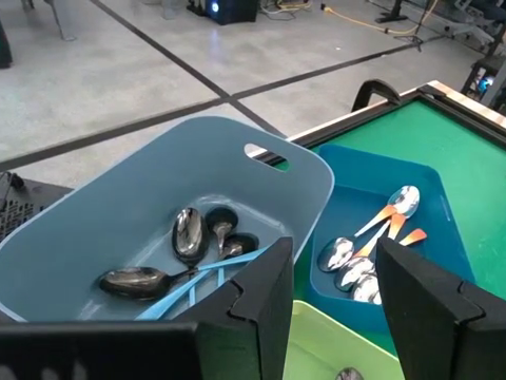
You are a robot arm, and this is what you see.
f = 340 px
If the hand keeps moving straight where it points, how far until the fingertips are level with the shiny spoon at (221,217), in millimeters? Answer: 283
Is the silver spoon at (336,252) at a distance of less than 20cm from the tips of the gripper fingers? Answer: No
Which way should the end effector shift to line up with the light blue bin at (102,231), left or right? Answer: left
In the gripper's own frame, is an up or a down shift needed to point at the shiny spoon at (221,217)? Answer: down
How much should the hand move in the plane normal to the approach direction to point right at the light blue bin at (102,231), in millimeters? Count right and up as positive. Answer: (-196, -84)
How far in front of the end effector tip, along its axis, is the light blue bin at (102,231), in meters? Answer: 0.184
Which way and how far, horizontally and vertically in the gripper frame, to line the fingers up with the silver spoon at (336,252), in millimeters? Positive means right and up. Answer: (30, -163)
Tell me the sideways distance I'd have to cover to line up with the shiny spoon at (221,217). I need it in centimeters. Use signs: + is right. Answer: -11.1
